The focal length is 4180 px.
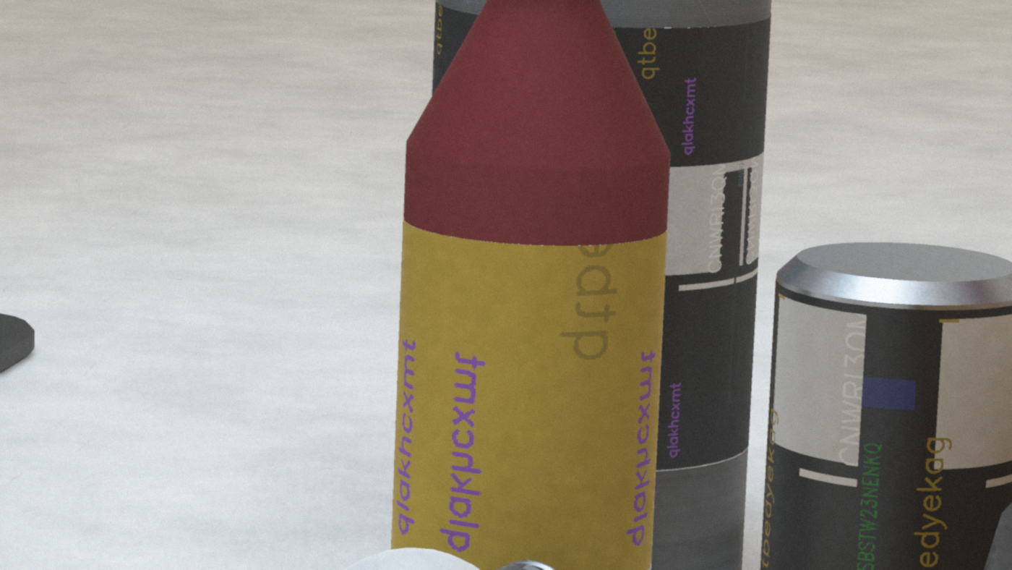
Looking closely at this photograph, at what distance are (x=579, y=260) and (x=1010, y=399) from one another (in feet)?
0.56

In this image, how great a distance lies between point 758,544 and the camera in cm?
117.3

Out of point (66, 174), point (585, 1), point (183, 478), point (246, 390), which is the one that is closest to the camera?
point (585, 1)

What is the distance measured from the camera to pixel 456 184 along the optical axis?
0.99 meters

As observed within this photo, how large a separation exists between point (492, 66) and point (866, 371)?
192 mm

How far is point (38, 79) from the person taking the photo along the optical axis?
80.53 inches

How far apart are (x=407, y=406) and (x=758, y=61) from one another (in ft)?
0.46

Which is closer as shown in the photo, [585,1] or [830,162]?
[585,1]

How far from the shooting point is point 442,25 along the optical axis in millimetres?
1084

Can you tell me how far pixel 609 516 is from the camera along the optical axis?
1.01m

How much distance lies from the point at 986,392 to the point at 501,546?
7.70 inches

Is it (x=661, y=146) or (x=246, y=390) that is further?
(x=246, y=390)

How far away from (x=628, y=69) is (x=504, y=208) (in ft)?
0.16

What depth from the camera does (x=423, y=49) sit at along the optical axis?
87.32 inches

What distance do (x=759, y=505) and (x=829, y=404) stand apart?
0.38 metres

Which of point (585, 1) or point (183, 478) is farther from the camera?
point (183, 478)

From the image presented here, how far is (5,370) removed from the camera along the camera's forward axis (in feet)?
4.47

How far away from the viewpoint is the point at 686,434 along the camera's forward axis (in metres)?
1.08

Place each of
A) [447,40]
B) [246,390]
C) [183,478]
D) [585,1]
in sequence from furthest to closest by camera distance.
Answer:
[246,390], [183,478], [447,40], [585,1]

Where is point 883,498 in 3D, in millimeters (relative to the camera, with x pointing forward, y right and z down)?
(838, 76, 43)

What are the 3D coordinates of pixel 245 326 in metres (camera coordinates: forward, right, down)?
(1.453, -0.090, 0.014)

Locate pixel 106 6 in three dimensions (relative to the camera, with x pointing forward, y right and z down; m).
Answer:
(2.347, -0.224, -0.156)

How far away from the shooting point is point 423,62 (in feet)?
7.11
